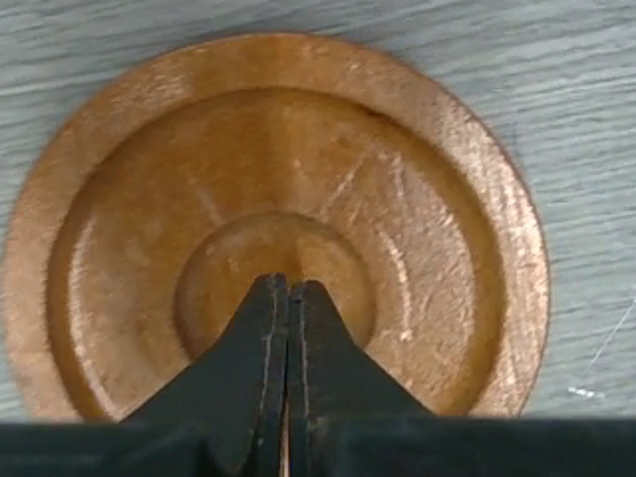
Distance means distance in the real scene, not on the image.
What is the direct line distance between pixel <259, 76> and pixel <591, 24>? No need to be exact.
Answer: 7 centimeters.
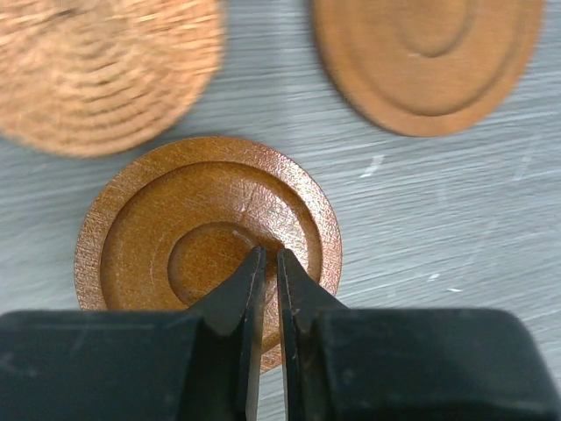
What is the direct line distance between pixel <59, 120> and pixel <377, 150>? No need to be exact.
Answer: 13 centimeters.
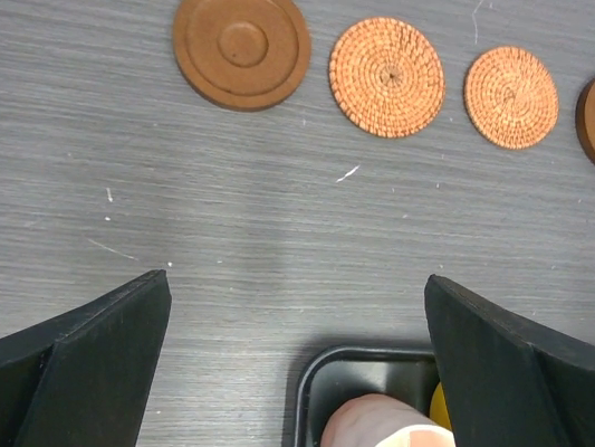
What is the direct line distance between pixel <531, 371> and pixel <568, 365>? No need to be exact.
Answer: 1 centimeter.
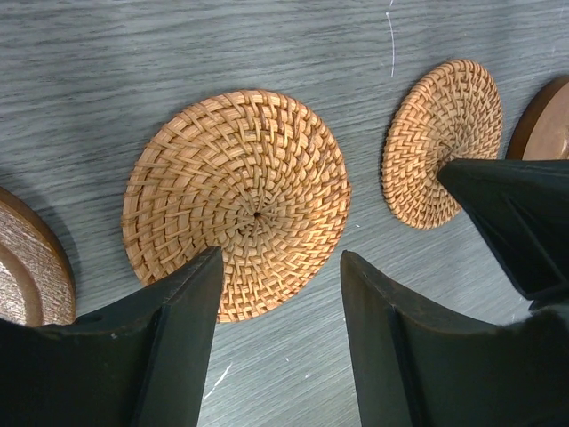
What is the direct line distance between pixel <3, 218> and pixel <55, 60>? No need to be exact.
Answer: 5 centimeters.
